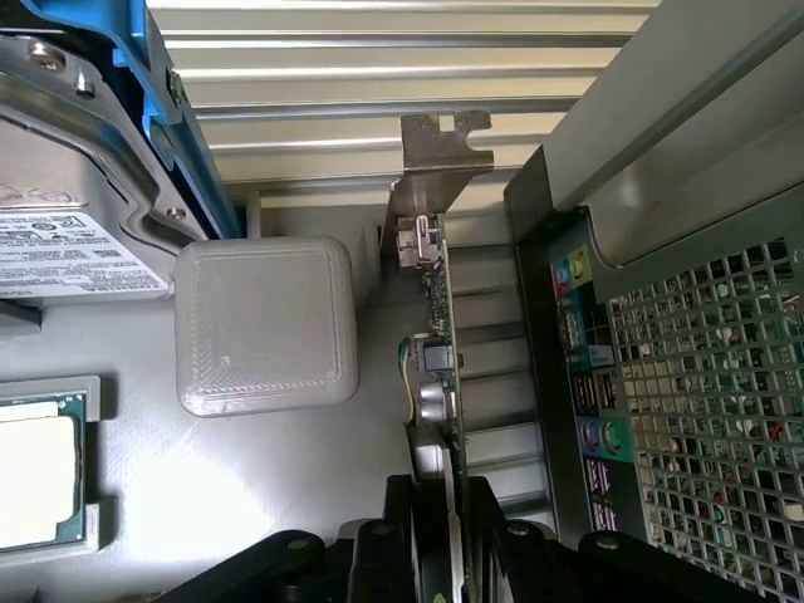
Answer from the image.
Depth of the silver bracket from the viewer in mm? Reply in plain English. The distance from the camera to the silver bracket is 105 millimeters.
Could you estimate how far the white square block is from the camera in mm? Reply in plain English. In camera coordinates, the white square block has a depth of 79 millimeters.
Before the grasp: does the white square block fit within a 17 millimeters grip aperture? No.
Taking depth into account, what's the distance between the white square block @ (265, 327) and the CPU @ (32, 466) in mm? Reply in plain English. distance from the white square block to the CPU is roughly 160 millimeters
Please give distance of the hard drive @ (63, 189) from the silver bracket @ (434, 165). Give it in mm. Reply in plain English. distance from the hard drive to the silver bracket is roughly 80 millimeters
